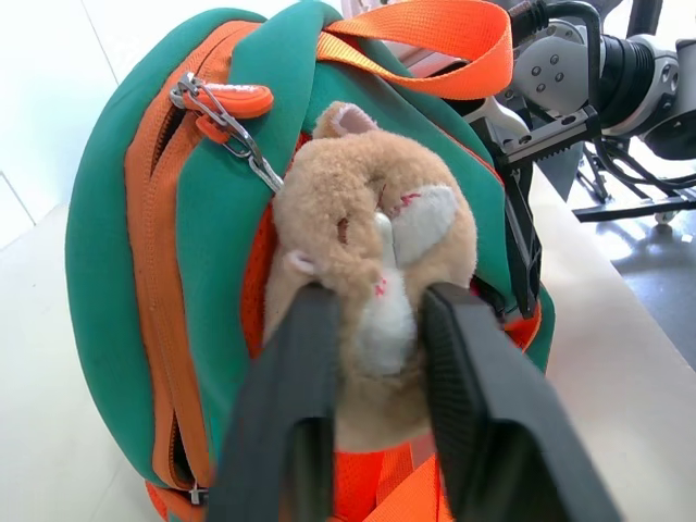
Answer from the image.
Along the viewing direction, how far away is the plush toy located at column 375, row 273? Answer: About 8.8 cm.
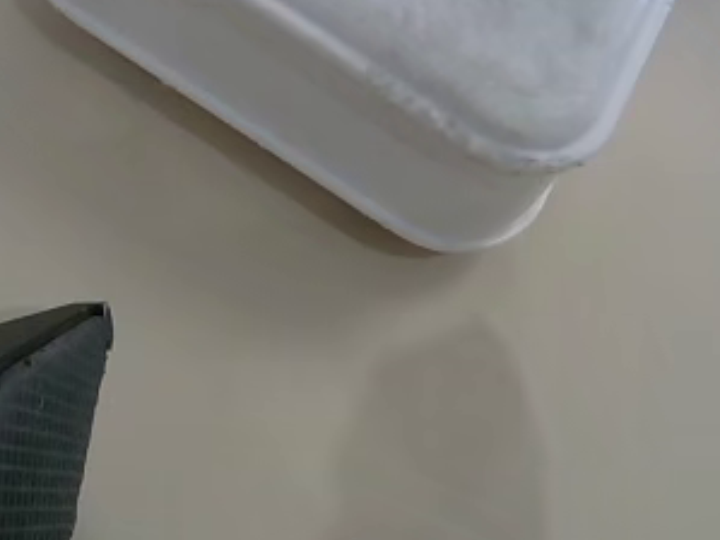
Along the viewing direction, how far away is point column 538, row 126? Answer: About 11.4 cm.
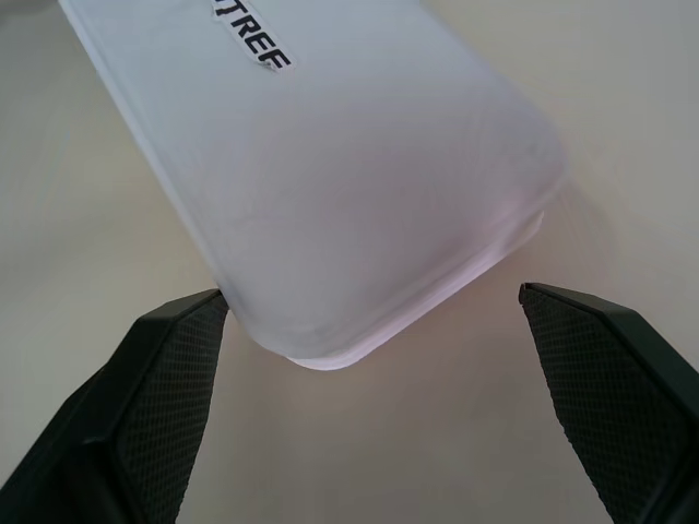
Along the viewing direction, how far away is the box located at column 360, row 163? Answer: About 10.5 cm.
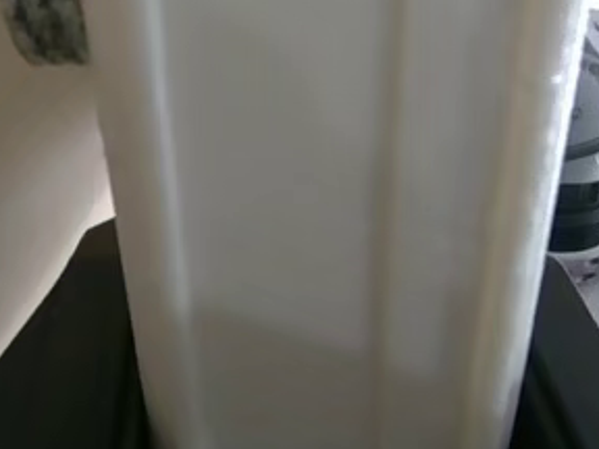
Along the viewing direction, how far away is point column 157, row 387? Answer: About 6.1 cm.
